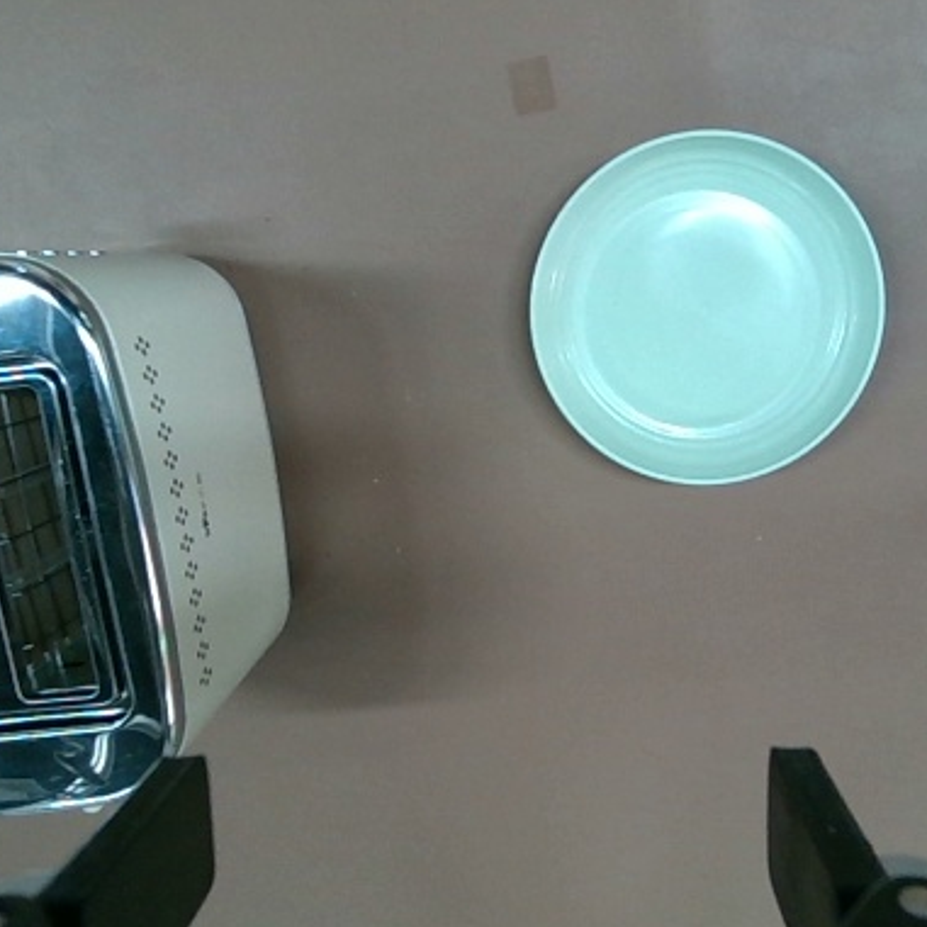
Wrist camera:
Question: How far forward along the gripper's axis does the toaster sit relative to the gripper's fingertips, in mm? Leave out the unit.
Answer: 249

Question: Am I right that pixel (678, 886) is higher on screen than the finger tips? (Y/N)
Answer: N

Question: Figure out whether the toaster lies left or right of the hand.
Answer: left

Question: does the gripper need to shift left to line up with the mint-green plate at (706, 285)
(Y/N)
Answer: N

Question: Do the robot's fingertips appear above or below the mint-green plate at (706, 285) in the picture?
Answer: below

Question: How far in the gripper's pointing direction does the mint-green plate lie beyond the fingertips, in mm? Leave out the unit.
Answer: 390

